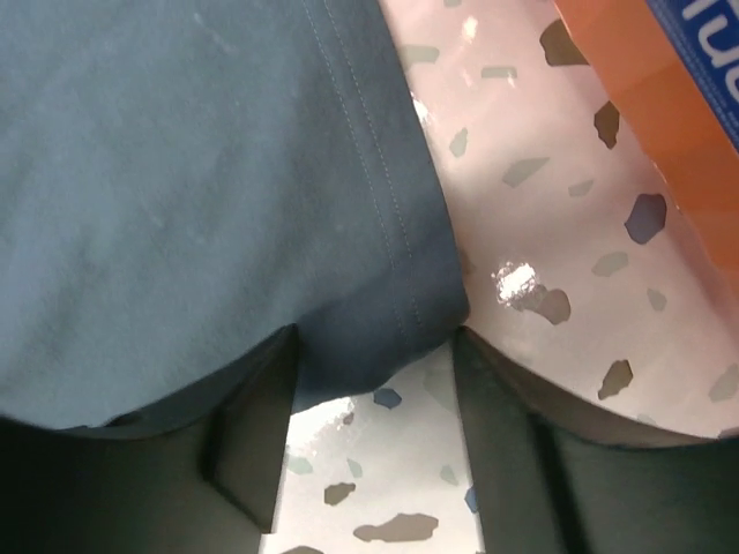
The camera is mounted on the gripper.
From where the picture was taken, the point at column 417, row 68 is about 13.8 cm away.
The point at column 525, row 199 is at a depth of 14.2 cm.
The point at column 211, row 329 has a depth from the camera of 15.8 cm.
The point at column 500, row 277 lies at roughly 14.7 cm from the camera.
